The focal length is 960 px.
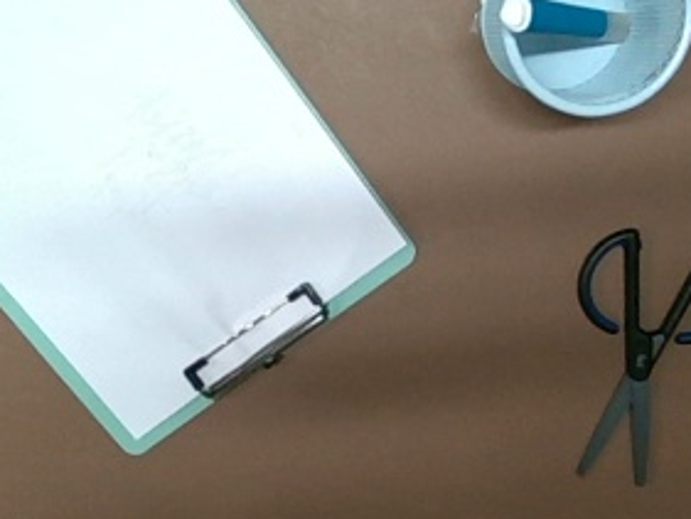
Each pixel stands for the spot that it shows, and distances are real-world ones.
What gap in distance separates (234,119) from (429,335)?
0.17 m

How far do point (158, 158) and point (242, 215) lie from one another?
2.25 inches

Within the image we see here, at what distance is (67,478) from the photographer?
0.60 metres

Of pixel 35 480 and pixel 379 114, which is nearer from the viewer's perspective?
pixel 379 114

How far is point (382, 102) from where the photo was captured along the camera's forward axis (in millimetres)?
550

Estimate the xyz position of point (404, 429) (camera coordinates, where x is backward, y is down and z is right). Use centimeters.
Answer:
(-58.8, 10.6, 3.7)

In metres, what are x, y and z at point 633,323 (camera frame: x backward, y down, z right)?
(-0.568, 0.039, 0.174)

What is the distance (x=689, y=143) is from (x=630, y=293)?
0.305 feet

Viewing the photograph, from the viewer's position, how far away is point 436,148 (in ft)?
1.82

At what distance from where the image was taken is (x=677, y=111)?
1.793ft

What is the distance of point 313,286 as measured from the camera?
56.8cm

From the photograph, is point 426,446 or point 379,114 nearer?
point 379,114

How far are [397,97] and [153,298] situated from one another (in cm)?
18.6

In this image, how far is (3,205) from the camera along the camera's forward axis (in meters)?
0.56

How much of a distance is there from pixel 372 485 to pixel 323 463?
0.114ft

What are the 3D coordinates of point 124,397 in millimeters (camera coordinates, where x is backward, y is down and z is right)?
(-586, 85, -136)

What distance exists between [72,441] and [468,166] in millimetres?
298

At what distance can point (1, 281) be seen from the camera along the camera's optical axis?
1.883 ft

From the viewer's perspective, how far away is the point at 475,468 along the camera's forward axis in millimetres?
592

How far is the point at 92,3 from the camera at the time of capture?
0.54 metres

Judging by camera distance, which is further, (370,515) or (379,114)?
(370,515)
